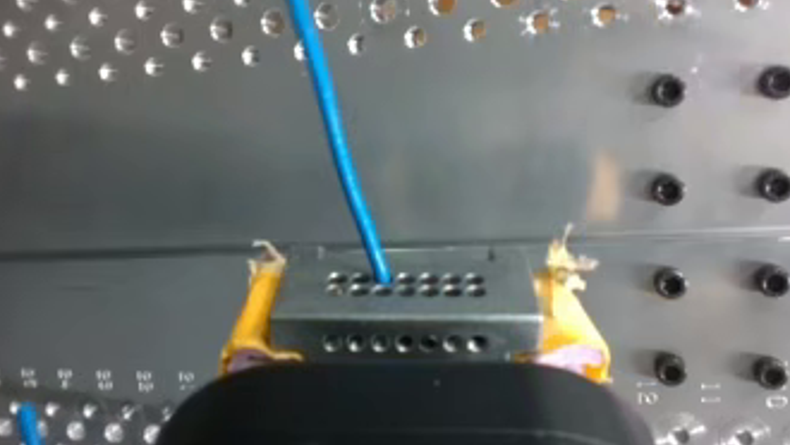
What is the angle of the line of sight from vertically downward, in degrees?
~21°

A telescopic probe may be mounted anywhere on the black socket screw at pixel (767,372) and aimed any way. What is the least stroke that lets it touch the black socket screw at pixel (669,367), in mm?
~20 millimeters

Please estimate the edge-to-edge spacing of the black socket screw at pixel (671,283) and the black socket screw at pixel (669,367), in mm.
~20 millimeters

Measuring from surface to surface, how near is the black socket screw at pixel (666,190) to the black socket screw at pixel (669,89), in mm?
~21 millimeters

